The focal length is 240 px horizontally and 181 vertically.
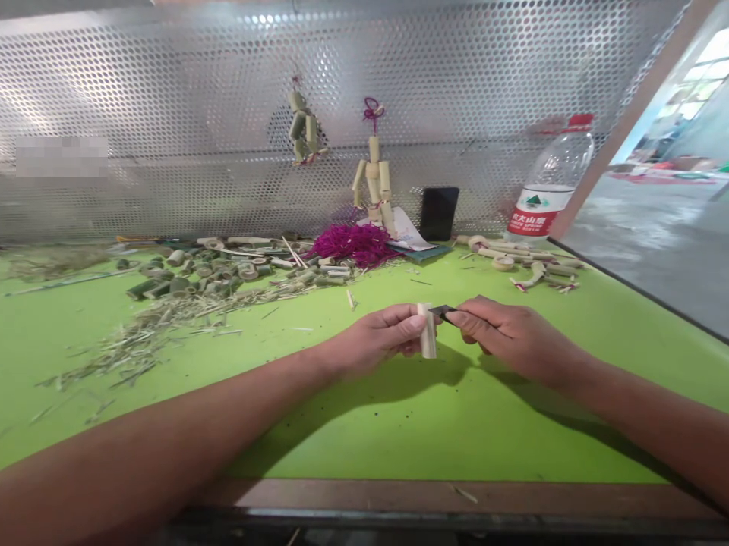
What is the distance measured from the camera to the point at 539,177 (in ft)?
1.564

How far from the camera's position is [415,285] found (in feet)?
1.479

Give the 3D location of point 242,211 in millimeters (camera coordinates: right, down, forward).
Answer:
(-400, -267, 786)

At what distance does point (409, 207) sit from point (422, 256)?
0.202m

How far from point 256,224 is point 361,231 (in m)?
0.385

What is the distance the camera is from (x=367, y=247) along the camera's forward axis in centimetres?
52.5

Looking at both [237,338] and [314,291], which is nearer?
[237,338]

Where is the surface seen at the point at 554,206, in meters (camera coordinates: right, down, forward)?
(0.390, -0.182, 0.489)

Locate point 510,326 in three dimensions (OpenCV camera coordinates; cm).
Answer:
(13.1, 6.4, 21.3)

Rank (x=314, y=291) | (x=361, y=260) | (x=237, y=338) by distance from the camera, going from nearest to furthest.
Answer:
(x=237, y=338) → (x=314, y=291) → (x=361, y=260)

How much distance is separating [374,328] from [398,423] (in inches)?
4.79

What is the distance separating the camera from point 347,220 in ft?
2.514

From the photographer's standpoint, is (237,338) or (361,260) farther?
(361,260)

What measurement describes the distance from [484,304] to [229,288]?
1.421ft

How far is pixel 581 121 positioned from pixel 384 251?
0.448 metres

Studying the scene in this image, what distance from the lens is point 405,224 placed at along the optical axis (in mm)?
617

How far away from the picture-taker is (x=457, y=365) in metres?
0.290

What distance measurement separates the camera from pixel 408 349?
0.272 m

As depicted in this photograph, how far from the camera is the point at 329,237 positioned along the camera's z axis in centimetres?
50.6

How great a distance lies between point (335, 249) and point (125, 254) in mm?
611

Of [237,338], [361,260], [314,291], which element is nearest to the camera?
[237,338]

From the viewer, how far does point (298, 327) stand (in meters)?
0.365
